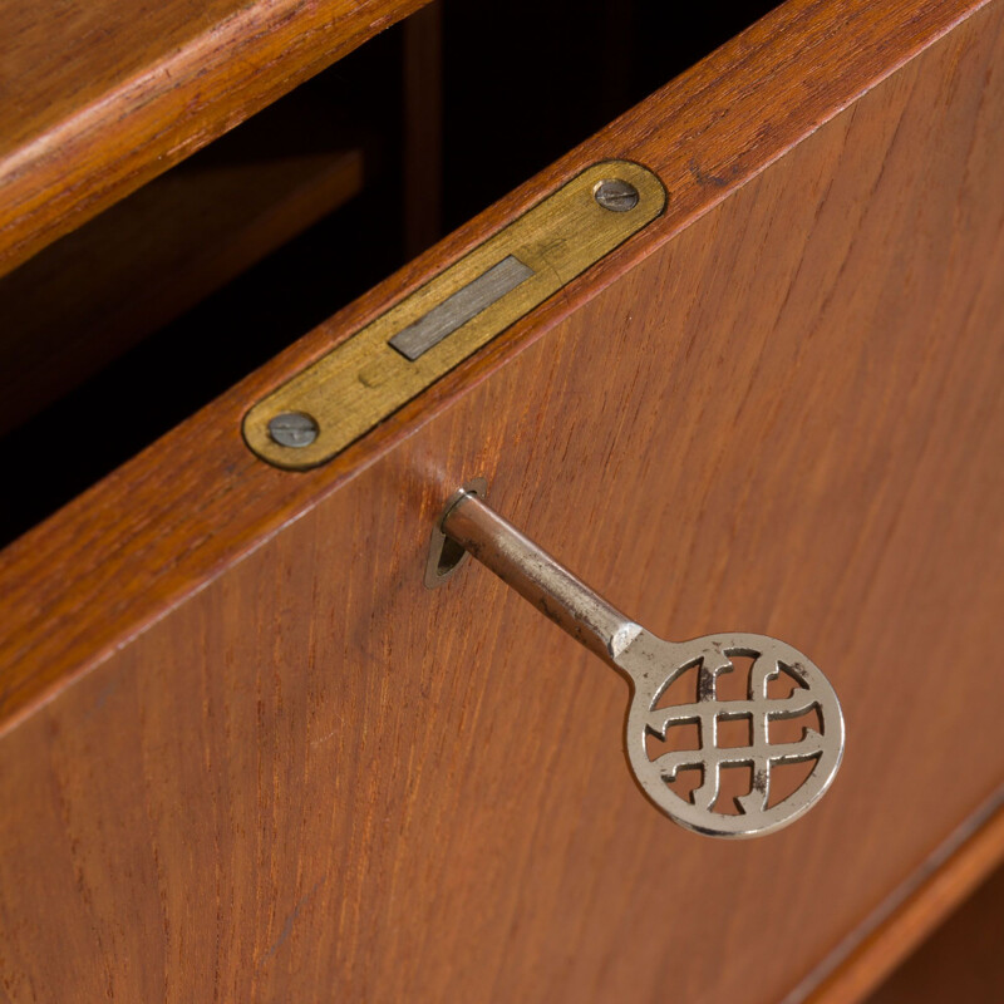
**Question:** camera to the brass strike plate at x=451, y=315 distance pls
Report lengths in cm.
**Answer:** 30.8 cm.

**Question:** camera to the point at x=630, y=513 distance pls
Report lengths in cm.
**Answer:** 36.2 cm.

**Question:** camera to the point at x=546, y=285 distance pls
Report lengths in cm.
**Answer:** 31.0 cm.

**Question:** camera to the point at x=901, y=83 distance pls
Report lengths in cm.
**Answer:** 34.0 cm.

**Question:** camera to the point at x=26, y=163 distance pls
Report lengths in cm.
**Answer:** 30.4 cm.

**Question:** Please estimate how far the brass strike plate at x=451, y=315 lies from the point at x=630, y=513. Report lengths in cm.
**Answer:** Best guess: 6.6 cm.

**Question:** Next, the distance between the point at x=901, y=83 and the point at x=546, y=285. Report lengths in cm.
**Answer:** Around 6.7 cm, point to point.

